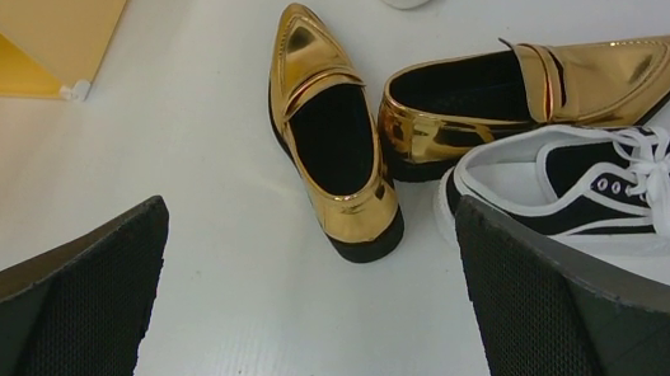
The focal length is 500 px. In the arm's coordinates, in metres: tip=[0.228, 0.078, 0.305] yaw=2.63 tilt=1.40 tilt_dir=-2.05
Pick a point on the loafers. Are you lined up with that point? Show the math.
Loafers: pixel (331, 131)
Where the gripper would land if it went straight down: (393, 344)
Offset right in the image ≈ -0.030 m
Offset up in the image ≈ 0.158 m
Image right, in the arm's axes = (cos(yaw), sin(yaw)) = (cos(2.63), sin(2.63)) = (-0.872, 0.490)
Image up, in the arm's axes = (-sin(yaw), cos(yaw)) = (-0.490, -0.872)
Move = offset right × image right + offset up × image up = -0.030 × (-0.872, 0.490) + 0.158 × (-0.490, -0.872) = (-0.051, -0.152) m
Target = tip + move = (0.228, 0.078) + (-0.051, -0.152) = (0.177, -0.074) m
Length of the move = √((-0.051)² + (-0.152)²) = 0.160 m
Lined up (within 0.02 m)? 0.160 ≥ 0.02, so no
